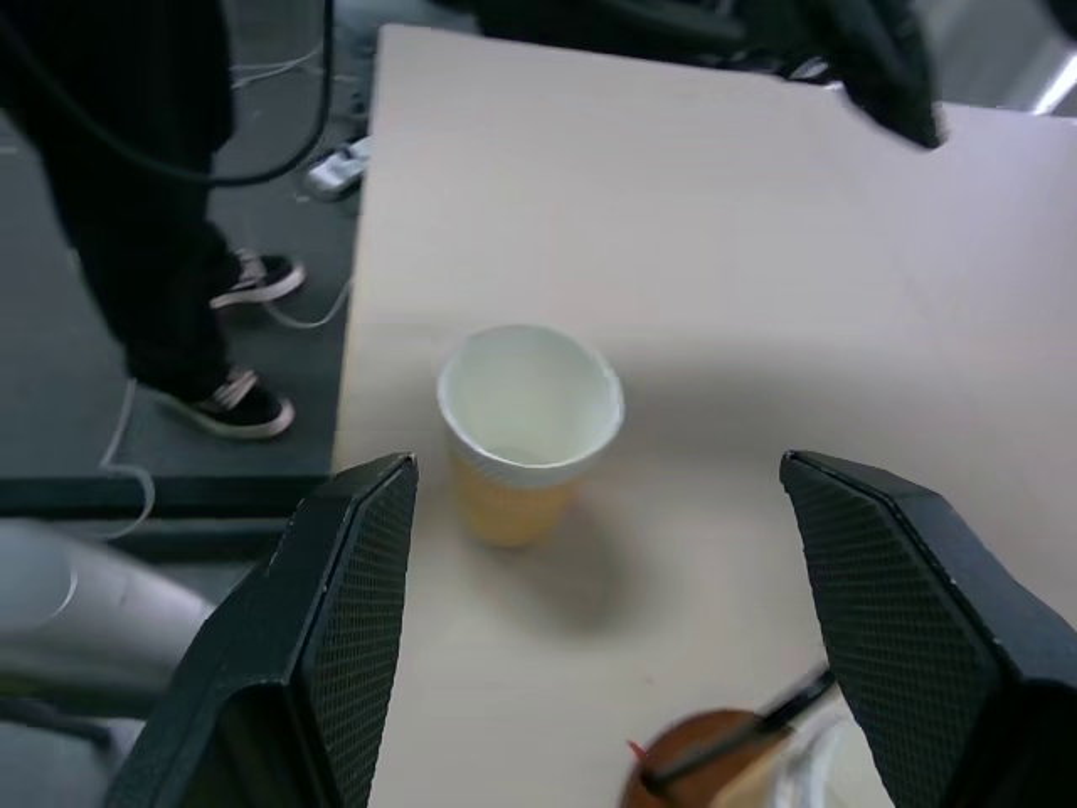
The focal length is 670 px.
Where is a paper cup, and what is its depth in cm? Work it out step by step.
Pixel: (532, 403)
Edges: (460, 506), (570, 339)
Span in the image = √((570 − 460)² + (506 − 339)²) = 200 px
Actual span ≈ 8.9 cm
Depth = focal length × actual span ÷ span in the image = 670 × 8.9 ÷ 200 = 29.8 cm
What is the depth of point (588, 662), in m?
0.29
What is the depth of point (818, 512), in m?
0.09
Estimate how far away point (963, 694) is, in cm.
6.2
